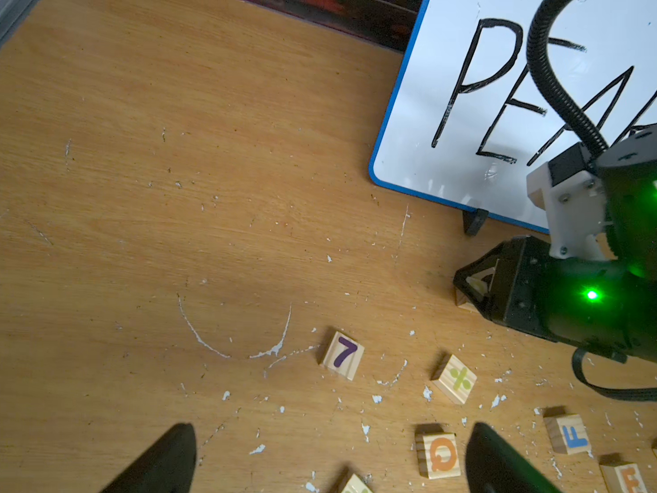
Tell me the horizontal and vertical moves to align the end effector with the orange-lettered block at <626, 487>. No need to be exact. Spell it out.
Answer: Right by two hundred ninety-seven millimetres / down by two hundred twenty millimetres
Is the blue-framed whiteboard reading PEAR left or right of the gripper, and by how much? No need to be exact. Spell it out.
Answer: Right by two hundred eighty-eight millimetres
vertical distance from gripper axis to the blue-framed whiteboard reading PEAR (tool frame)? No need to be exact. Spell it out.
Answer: Up by one hundred twenty-three millimetres
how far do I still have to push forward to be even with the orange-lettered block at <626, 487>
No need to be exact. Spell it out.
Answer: One hundred four millimetres
